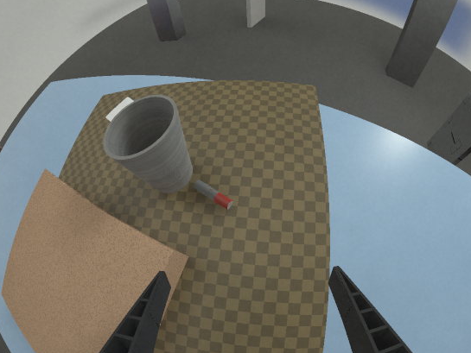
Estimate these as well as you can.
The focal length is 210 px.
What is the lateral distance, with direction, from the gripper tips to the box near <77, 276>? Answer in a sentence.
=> In the left-right direction, the box near <77, 276> is displaced from the claw by 16.6 centimeters left.
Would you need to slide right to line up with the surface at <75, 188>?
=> No.
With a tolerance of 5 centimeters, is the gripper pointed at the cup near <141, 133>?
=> No.
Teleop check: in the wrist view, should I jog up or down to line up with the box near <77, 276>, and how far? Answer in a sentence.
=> The vertical component of the box near <77, 276>'s offset from the gripper axis, in the wrist image, is 3.5 centimeters down.
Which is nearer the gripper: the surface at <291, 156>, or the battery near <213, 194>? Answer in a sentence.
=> Between the surface at <291, 156> and the battery near <213, 194>, the end effector is closest to the battery near <213, 194>.
